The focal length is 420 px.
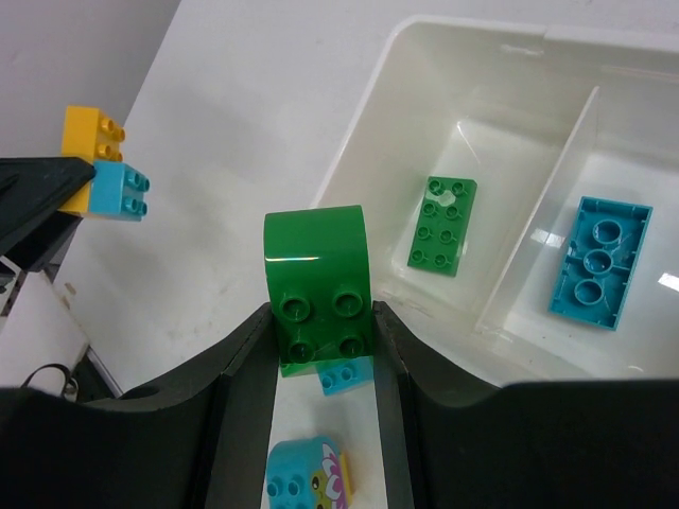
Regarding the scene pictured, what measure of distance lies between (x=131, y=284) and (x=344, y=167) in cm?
33.4

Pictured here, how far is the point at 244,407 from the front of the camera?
3.53 inches

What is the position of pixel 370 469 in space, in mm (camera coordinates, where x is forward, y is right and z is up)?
(283, 20, -144)

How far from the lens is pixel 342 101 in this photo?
0.346 metres

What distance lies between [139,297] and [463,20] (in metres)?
0.399

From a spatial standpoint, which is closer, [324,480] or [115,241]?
[324,480]

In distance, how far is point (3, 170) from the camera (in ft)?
0.745

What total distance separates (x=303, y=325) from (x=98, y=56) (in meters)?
0.573

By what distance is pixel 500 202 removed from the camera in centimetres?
26.5

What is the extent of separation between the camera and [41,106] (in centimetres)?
51.4

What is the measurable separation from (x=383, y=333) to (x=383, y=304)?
2.9 centimetres

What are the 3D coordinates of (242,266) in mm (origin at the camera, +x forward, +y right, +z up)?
(374, -88, -8)

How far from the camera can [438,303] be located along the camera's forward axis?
0.275m

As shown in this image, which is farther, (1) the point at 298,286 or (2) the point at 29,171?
(2) the point at 29,171

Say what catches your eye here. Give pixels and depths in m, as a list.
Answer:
- cyan brick (120, 191): 0.246 m
- flat green brick (442, 225): 0.272 m

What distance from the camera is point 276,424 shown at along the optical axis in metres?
0.329

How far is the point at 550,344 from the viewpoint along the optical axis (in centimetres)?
23.6

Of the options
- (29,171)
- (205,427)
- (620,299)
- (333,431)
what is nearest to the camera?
(205,427)
